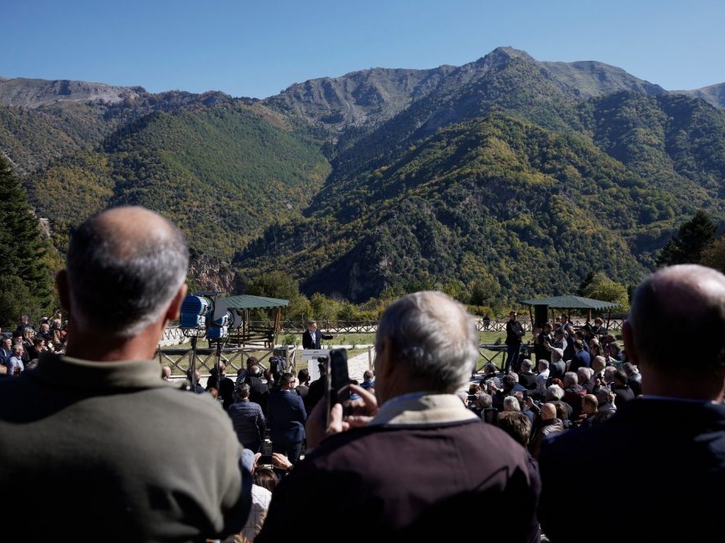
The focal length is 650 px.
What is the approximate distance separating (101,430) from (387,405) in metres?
0.74

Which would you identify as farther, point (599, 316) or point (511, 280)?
point (511, 280)

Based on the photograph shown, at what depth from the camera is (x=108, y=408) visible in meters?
1.40

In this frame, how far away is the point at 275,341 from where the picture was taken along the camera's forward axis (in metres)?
23.6

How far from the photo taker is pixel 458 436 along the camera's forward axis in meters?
1.70

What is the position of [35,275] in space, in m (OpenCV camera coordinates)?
(-21.67, 0.27, 42.34)

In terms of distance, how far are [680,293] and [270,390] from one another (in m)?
8.12

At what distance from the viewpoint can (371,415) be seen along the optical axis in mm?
2210

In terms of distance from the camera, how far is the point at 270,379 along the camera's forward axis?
10321 mm

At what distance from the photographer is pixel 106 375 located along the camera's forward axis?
143 cm

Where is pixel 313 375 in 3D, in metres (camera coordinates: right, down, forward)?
(-0.77, 1.63, 10.19)

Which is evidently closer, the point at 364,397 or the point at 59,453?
the point at 59,453

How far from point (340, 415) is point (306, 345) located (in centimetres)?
1558

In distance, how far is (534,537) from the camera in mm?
2024

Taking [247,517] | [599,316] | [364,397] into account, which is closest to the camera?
[247,517]

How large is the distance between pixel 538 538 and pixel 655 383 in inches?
31.3

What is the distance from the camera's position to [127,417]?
4.59ft

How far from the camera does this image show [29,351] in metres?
13.3

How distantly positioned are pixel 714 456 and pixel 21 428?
5.28ft

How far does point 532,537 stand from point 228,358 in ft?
64.8

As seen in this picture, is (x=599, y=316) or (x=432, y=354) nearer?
(x=432, y=354)

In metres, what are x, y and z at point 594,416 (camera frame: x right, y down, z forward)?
(2.07, 1.29, 5.84)

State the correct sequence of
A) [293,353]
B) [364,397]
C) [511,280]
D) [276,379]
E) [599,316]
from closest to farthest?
[364,397] < [276,379] < [293,353] < [599,316] < [511,280]
